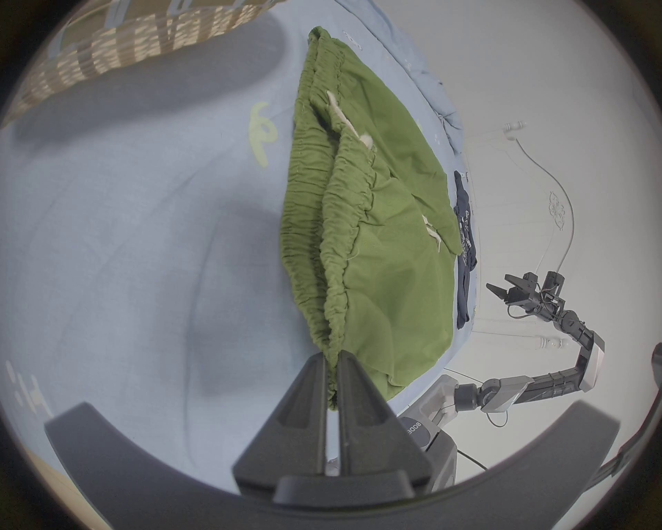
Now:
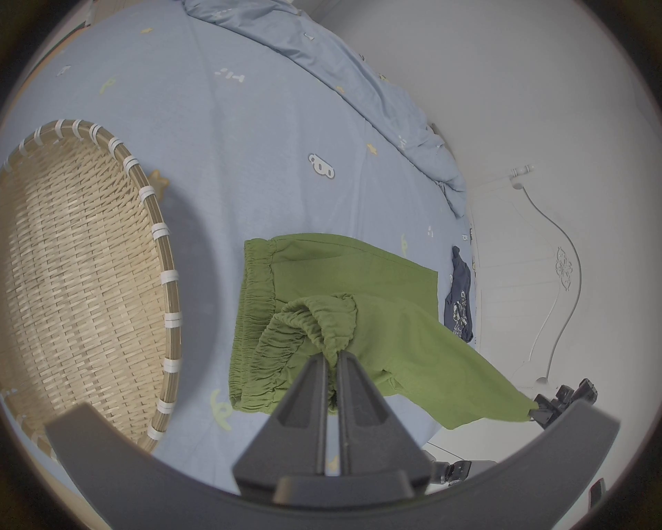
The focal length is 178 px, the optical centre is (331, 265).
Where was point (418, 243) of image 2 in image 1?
[428, 138]
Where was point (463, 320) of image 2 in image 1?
[468, 242]
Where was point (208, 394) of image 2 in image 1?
[248, 109]
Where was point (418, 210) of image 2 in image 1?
[425, 118]
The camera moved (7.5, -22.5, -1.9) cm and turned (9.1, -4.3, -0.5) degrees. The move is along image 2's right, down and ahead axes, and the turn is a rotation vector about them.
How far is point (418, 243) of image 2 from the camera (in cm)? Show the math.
In image 1: (428, 138)
Lens distortion: too large to triangulate
Depth ~ 43.5 cm
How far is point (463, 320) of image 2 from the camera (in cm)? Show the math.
In image 1: (468, 242)
Lens distortion: too large to triangulate
Depth ~ 63.0 cm
